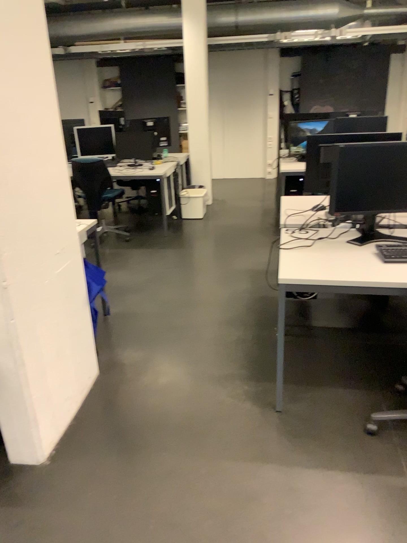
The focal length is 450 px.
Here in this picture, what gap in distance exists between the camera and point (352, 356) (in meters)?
2.70

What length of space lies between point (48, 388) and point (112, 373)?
0.64 m

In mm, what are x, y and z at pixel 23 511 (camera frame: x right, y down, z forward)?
(-706, 967, 1771)

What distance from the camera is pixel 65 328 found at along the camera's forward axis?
2203 millimetres

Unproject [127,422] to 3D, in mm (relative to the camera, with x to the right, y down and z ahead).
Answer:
(-374, 776, 2230)

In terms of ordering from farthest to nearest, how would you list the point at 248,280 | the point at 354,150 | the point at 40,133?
the point at 248,280
the point at 354,150
the point at 40,133

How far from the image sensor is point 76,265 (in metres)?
2.33

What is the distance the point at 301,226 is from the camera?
2.75 m

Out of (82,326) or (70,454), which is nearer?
(70,454)

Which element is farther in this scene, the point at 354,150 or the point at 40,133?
the point at 354,150

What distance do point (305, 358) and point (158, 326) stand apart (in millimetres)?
1037

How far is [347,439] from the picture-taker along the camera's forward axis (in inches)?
81.3

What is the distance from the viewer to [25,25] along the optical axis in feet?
5.93

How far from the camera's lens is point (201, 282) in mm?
3842

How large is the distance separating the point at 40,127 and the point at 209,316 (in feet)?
5.96

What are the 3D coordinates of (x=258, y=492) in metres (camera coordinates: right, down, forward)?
(0.23, 0.92, 1.82)

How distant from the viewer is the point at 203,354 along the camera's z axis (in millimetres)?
2803

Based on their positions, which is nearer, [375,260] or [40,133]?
[40,133]

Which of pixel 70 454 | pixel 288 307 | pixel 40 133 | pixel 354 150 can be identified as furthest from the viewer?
pixel 288 307

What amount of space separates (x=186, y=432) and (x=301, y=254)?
1037 mm

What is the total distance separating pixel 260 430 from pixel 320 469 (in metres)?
0.33

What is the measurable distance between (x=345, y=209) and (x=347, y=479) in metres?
1.31

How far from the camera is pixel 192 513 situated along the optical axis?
174 cm
